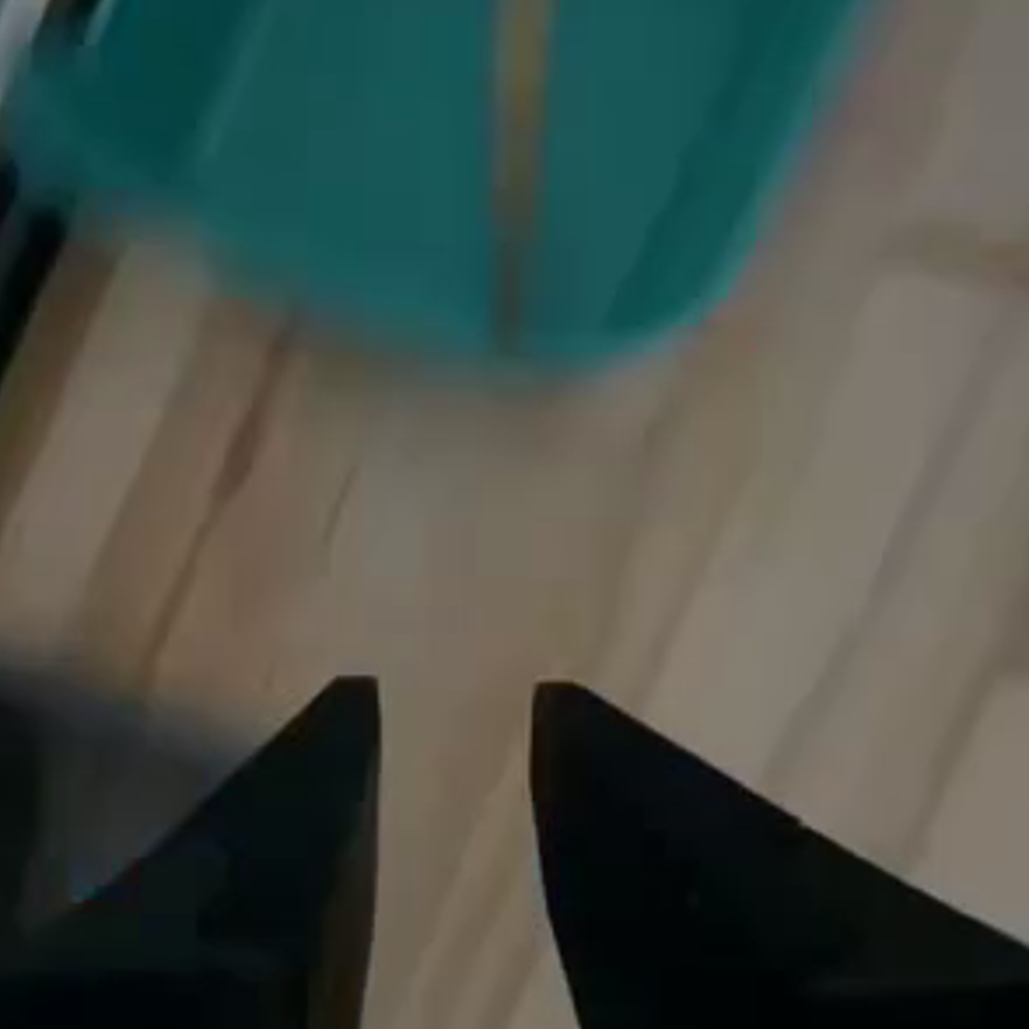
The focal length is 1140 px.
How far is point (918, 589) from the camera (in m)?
0.267
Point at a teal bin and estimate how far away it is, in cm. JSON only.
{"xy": [295, 148], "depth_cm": 28.3}
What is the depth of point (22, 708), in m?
0.284
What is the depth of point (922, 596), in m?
0.266
